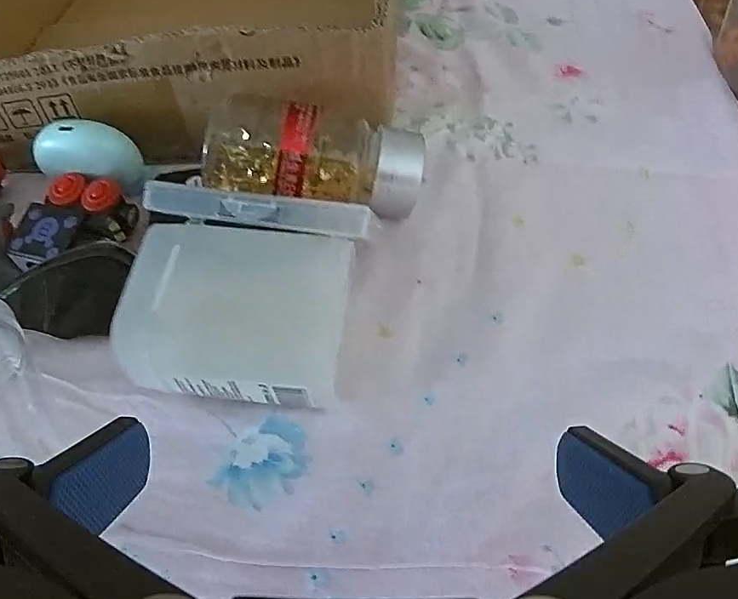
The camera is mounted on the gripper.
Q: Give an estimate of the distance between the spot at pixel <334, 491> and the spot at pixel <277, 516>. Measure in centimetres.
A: Roughly 2.3 centimetres.
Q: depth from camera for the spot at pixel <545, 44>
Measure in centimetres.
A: Roughly 36.2 centimetres.
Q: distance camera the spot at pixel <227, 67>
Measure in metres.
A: Roughly 0.262 metres.
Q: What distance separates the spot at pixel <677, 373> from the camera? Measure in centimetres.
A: Roughly 24.0 centimetres.
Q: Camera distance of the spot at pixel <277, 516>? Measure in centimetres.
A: Roughly 21.8 centimetres.
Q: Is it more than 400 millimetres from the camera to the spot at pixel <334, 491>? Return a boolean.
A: False
